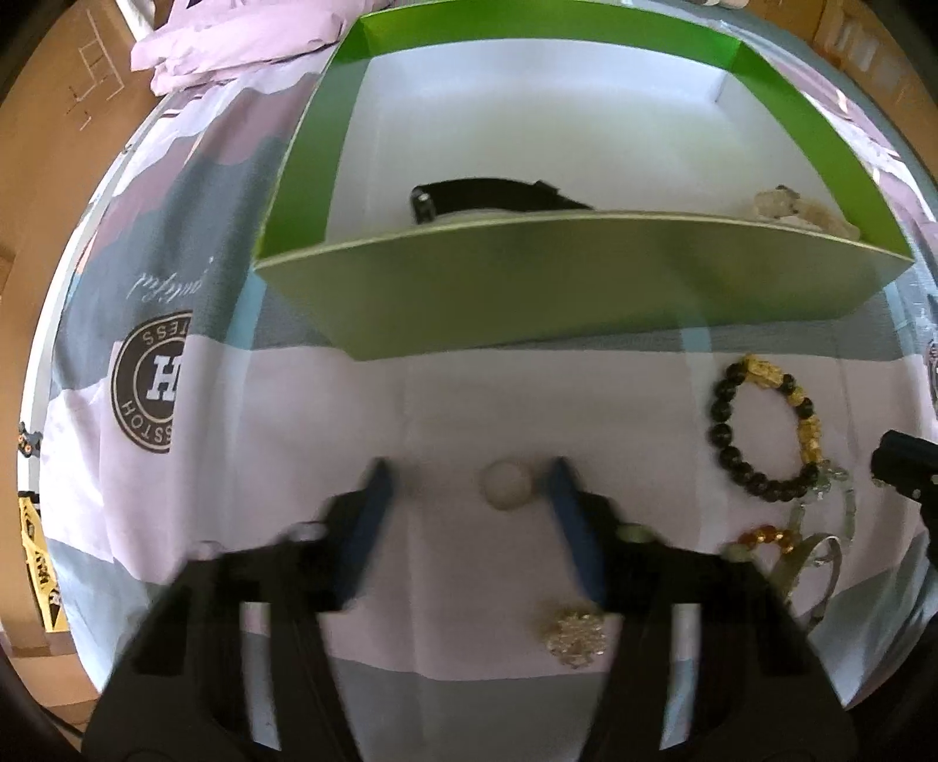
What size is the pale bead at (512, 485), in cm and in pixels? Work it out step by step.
True span ~ 2.1 cm
Opposite edges: (478, 481), (536, 488)
Span in pixels = sqrt((536 - 478)**2 + (488 - 481)**2) = 58 px
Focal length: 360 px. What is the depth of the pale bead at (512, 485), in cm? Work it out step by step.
Distance from the camera = focal length * true span / span in pixels = 360 * 2.1 / 58 = 13.0 cm
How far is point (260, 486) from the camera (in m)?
0.127
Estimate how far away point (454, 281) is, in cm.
8.9
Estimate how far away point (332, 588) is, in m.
0.061
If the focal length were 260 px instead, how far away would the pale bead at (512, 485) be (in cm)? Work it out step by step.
Distance from the camera = focal length * true span / span in pixels = 260 * 2.1 / 58 = 9.4 cm
